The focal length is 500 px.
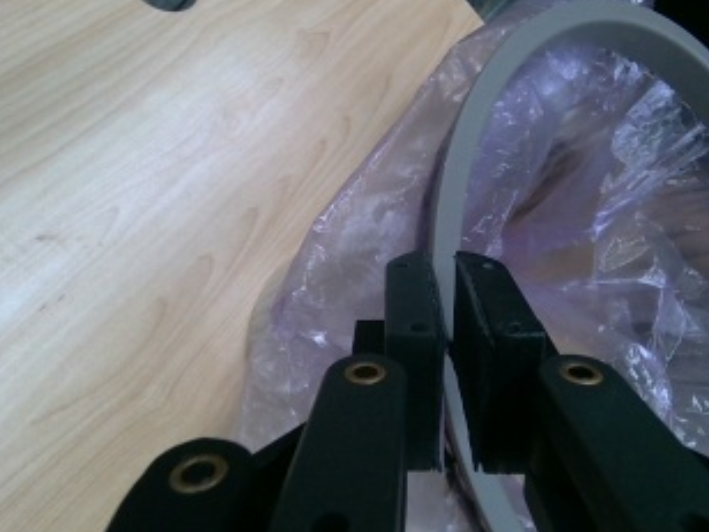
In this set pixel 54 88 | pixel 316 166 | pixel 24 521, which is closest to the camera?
pixel 24 521

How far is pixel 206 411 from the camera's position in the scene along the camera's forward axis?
1.111ft

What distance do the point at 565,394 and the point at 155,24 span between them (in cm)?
40.0

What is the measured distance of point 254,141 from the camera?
38.6 centimetres

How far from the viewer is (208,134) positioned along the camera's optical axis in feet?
1.22

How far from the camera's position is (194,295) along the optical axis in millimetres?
349

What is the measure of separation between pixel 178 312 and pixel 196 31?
21.1 centimetres

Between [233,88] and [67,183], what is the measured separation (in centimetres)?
13.4

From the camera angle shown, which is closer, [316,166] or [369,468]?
[369,468]

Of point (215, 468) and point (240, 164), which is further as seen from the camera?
point (240, 164)

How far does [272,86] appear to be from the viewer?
401 mm

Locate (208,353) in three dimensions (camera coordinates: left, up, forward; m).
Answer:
(0.098, -0.059, 0.346)

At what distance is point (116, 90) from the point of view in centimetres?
35.2

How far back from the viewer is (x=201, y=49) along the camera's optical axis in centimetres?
38.2

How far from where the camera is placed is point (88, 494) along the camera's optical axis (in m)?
0.30

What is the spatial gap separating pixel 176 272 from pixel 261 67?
176 mm

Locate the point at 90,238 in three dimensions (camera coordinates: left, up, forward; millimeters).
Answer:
(166, 17, 330)
